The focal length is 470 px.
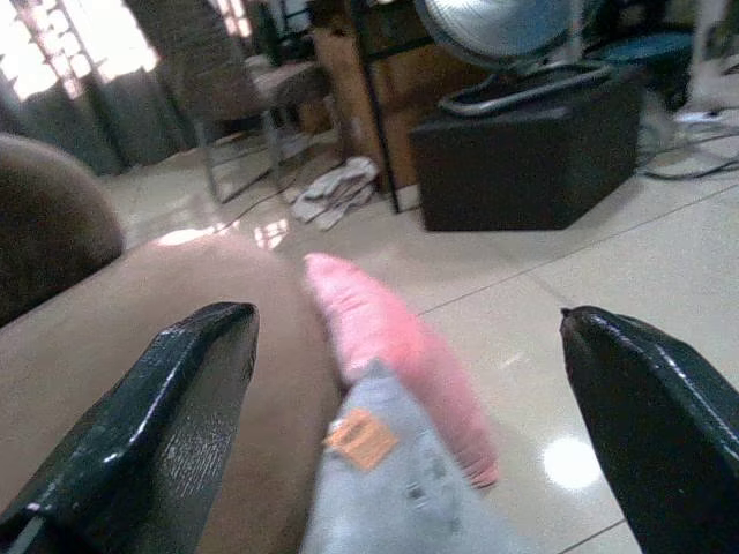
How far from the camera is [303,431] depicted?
41.5cm

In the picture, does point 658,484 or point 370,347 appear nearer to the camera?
point 658,484

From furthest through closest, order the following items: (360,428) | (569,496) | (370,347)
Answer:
(569,496) > (370,347) > (360,428)

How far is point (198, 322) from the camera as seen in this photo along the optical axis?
0.08 m

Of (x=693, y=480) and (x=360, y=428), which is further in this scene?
(x=360, y=428)

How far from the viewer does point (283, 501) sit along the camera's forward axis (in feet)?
1.19

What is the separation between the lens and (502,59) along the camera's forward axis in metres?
1.09

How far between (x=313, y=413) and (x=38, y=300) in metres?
0.55

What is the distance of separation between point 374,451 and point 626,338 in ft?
1.05

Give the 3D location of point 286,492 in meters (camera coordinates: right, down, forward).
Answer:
(-0.067, 0.167, 0.369)

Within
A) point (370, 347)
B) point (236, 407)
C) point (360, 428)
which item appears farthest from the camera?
point (370, 347)

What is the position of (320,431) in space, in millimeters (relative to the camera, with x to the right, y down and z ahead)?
(-47, 137, 426)

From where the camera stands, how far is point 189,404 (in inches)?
2.73

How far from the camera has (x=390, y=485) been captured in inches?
14.08

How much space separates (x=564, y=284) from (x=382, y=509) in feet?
2.56

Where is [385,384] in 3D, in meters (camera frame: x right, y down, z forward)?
(0.012, 0.098, 0.437)

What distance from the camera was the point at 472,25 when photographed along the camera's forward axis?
1.06m

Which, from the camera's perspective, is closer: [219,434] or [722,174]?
[219,434]

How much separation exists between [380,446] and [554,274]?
774 millimetres

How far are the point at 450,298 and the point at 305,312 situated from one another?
541 millimetres

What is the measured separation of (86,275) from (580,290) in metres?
0.92

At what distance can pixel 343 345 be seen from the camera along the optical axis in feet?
1.73

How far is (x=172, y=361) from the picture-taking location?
71mm
